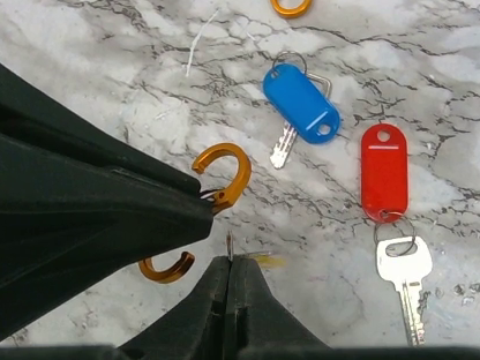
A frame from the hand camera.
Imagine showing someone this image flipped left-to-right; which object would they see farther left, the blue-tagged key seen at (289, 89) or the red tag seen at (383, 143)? the red tag
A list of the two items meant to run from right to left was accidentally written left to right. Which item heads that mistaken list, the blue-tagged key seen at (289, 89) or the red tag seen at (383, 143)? the blue-tagged key
